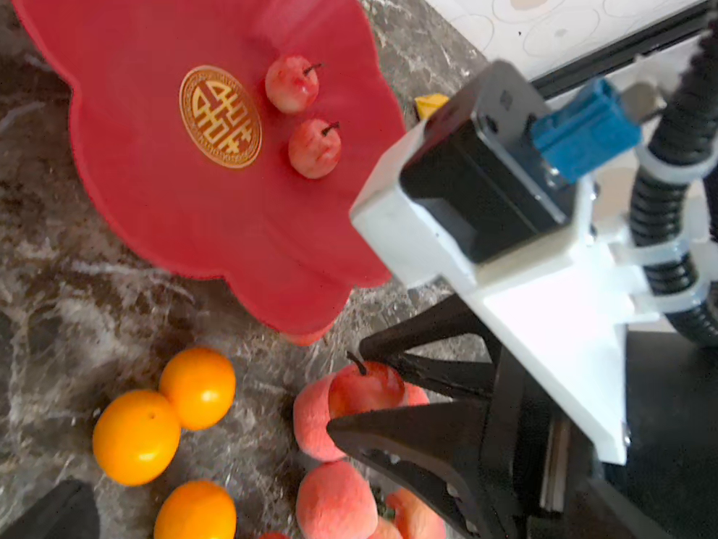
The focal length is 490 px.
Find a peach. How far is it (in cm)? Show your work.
Location: (334, 509)
Edge pixels: (299, 525), (370, 489)
Span in pixels = √((370 − 299)² + (525 − 489)²) = 80 px
True span ≈ 3.9 cm
Distance = focal length × true span / span in pixels = 490 × 3.9 / 80 = 23.9 cm
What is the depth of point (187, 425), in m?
0.212
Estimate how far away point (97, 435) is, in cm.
18.6
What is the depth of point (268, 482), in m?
0.258
